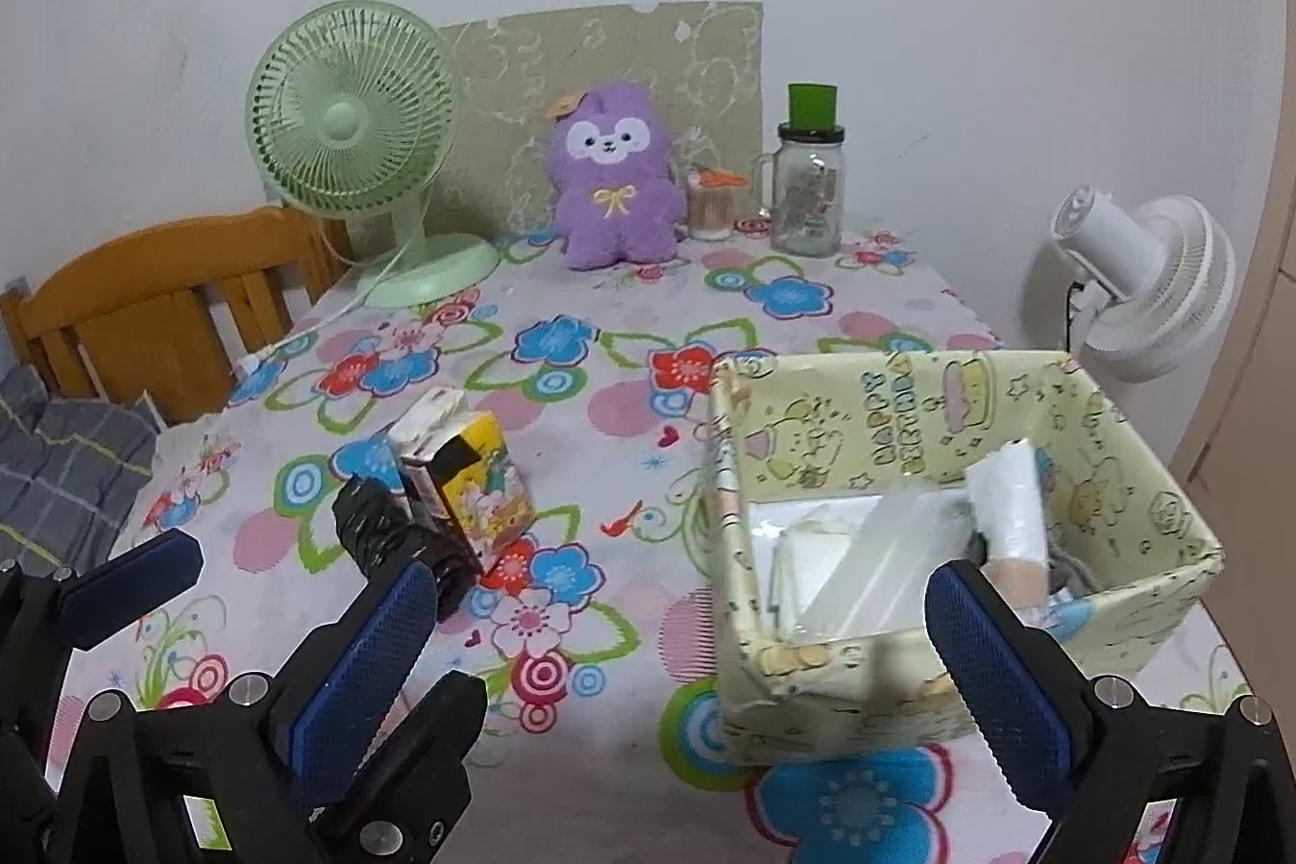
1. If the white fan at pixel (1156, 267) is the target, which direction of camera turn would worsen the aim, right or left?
left
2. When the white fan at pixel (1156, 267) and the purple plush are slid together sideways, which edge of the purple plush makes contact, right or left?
right
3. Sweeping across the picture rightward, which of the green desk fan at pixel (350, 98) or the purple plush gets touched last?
the purple plush
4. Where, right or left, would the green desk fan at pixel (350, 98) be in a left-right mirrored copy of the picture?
right
